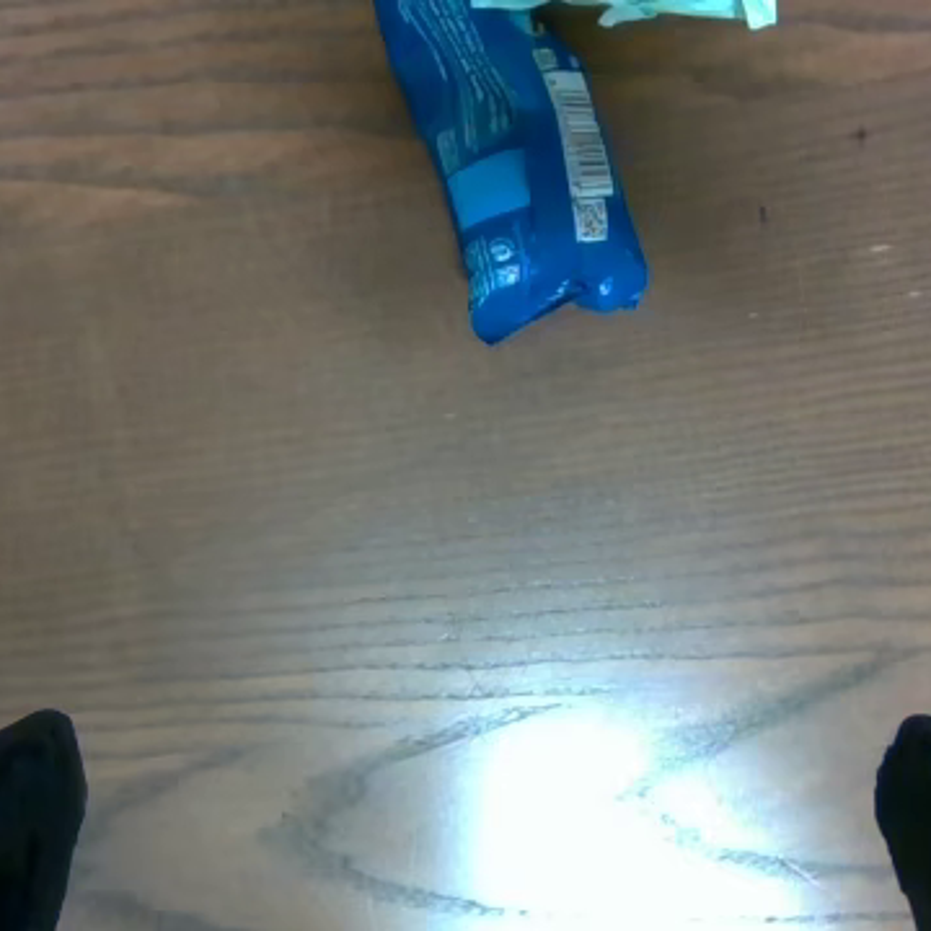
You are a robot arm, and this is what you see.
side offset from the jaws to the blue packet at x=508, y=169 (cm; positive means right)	1.0
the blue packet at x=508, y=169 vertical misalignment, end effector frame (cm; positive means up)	4.4
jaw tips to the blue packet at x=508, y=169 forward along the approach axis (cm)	17.4
